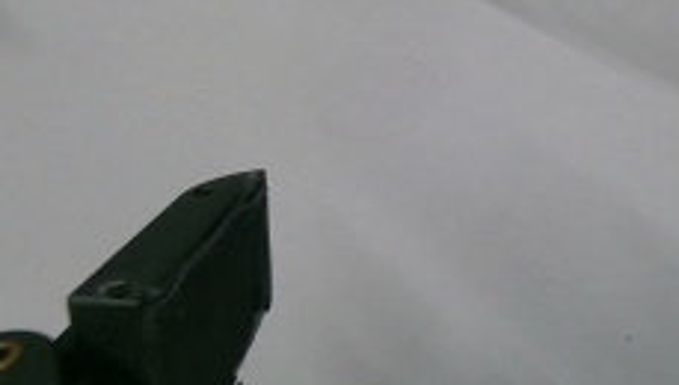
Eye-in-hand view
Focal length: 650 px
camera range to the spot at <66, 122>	0.224 meters
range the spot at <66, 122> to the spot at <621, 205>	0.175 meters
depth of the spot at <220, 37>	0.240 meters
